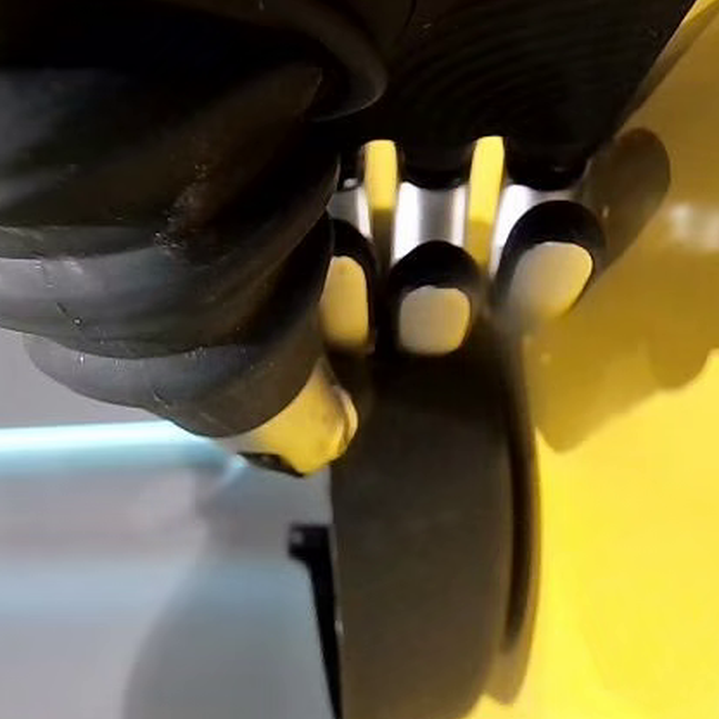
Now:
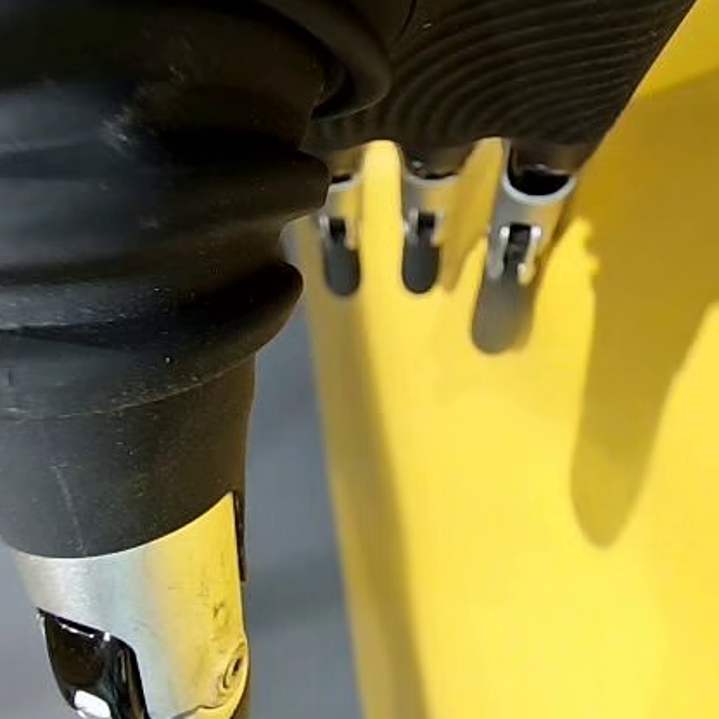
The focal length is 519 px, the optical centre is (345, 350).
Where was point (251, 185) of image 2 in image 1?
on the gripper
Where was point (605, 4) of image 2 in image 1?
on the gripper
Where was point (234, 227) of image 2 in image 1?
on the gripper
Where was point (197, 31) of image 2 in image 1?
on the gripper
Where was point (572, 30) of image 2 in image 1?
on the gripper
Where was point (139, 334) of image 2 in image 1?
moved
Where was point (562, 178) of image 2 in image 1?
on the gripper
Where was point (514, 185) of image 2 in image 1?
on the gripper
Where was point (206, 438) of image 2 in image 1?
on the gripper
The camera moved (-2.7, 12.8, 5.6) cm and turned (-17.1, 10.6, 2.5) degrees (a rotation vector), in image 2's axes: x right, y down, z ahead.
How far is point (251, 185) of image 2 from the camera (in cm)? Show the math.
In image 1: it moves with the camera, so can't triangulate
Depth by eye ≈ 5.6 cm
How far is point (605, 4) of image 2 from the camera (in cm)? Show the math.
In image 1: it moves with the camera, so can't triangulate
Depth by eye ≈ 6.8 cm
